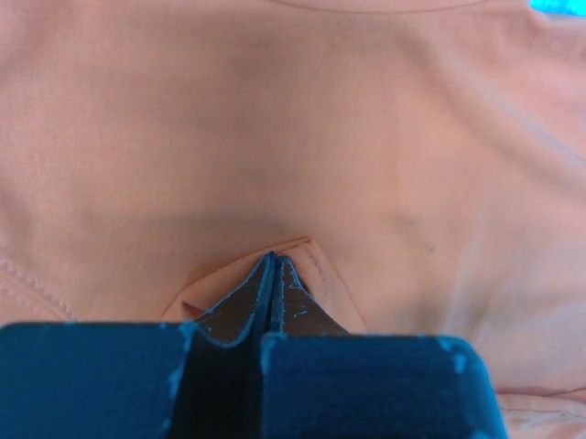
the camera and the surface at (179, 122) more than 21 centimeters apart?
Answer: Nope.
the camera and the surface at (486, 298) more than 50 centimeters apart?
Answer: Nope.
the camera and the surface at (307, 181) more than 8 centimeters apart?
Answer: Yep.
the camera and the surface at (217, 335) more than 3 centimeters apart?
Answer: Yep.
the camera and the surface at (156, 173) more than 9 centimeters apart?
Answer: Yep.
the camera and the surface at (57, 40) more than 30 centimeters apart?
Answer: Nope.
